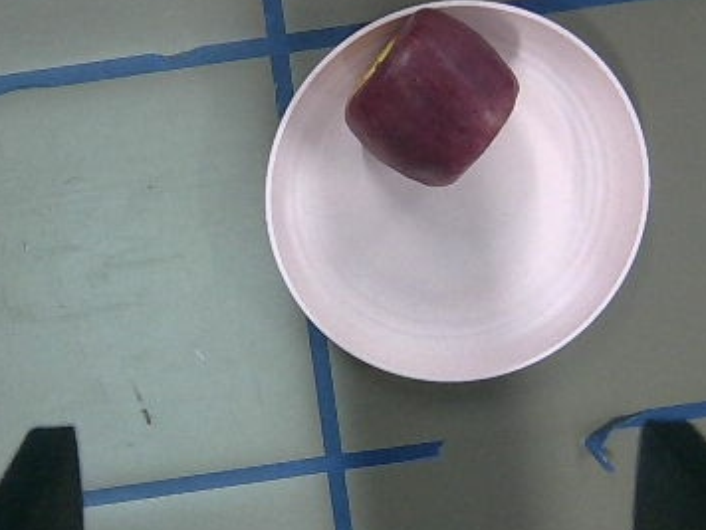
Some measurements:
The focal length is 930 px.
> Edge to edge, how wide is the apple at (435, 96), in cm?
6.4 centimeters
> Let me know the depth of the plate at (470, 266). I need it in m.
0.500 meters
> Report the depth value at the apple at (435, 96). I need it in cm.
41.0 centimeters
